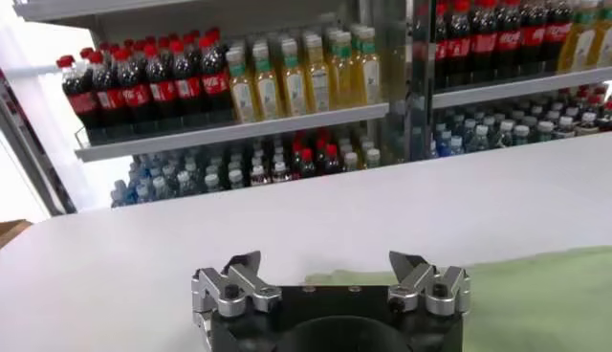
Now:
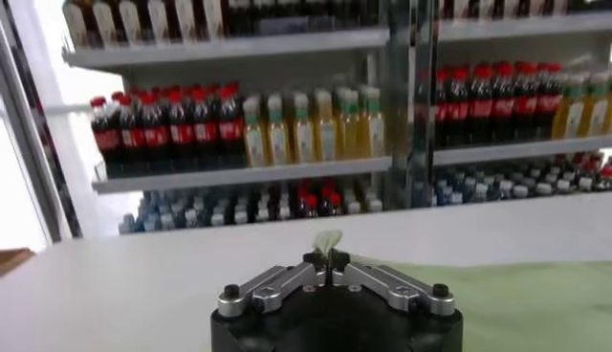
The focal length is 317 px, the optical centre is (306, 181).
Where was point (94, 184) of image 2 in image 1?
[77, 151]
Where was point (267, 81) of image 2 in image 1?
[249, 26]
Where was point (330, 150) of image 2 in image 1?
[323, 99]
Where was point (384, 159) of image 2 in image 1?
[381, 105]
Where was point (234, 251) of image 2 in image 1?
[229, 220]
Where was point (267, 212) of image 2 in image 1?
[261, 169]
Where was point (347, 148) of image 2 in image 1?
[341, 96]
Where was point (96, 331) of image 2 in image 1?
[87, 321]
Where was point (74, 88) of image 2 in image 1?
[36, 47]
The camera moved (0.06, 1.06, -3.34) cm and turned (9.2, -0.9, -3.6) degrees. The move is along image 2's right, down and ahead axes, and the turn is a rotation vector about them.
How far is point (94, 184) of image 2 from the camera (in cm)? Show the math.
In image 1: (77, 151)
Lens distortion: small
With the camera's turn undone = (77, 151) rotated by (-9.2, 0.9, 3.6) degrees = (86, 188)
Shift in x = 86 - 94 = -8 px, too small to triangulate
Estimated depth ≈ 92.9 cm
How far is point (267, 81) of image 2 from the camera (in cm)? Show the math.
In image 1: (249, 26)
Lens distortion: small
With the camera's turn undone = (249, 26) rotated by (-9.2, 0.9, 3.6) degrees = (265, 82)
Shift in x = 265 - 267 = -2 px, too small to triangulate
Estimated depth ≈ 119.4 cm
